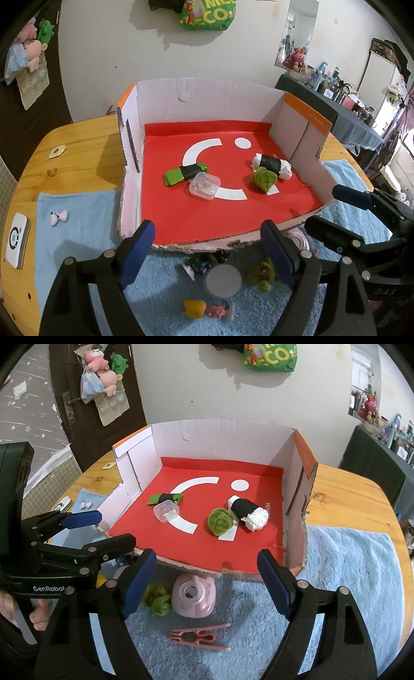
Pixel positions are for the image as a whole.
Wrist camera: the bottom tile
<question>Assess if the point at x=195, y=563 is at a larger distance from the camera than the green fuzzy toy at x=158, y=600. Reply YES or NO.</question>
<answer>YES</answer>
<question>Give me the direct distance from the green fuzzy toy at x=158, y=600 to the pink tape dispenser at x=194, y=597.</question>
<answer>They're about 37 millimeters apart.</answer>
<question>I'd like the distance from the camera to the pink tape dispenser at x=194, y=597.</question>
<answer>The pink tape dispenser at x=194, y=597 sits about 138 millimeters away.</answer>
<question>What depth would a depth sensor at the camera report for the point at x=237, y=393?</question>
<answer>908 millimeters from the camera.</answer>
<question>Find the depth of the pink clothespin at x=200, y=638.</question>
<answer>Depth: 116 millimeters.</answer>
<question>Which of the point at x=129, y=400 and the point at x=198, y=582 is at the greater distance from the camera?</question>
<answer>the point at x=129, y=400</answer>
<question>From the camera's point of view, which is nearer: the point at x=150, y=609 or the point at x=160, y=638?</question>
<answer>The nearer one is the point at x=160, y=638.</answer>
